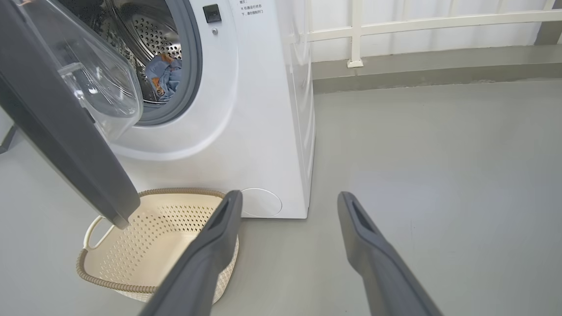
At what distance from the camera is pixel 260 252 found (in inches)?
20.55

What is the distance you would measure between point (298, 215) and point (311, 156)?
17.9 centimetres

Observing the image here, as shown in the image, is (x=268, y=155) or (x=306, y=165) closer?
(x=268, y=155)

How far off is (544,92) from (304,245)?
107.5cm

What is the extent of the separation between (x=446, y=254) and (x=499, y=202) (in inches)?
7.98

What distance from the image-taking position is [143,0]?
597mm

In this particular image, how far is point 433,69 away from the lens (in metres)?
0.989

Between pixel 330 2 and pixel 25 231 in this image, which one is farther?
pixel 330 2

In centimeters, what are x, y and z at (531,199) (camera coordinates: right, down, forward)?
(55.6, 9.3, 50.4)

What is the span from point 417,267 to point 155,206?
1.866 feet

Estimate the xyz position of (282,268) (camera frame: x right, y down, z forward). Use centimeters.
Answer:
(0.4, 22.4, 48.3)

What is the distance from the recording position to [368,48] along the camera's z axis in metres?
1.107

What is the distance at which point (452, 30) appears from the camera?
1.018 metres

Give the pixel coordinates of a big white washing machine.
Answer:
[263, 105]

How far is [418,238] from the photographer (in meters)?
0.484

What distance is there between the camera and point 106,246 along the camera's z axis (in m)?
0.486

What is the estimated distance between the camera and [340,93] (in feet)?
3.529

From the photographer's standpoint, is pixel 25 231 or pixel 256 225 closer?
pixel 256 225

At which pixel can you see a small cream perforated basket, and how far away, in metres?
[179,192], 0.536 metres
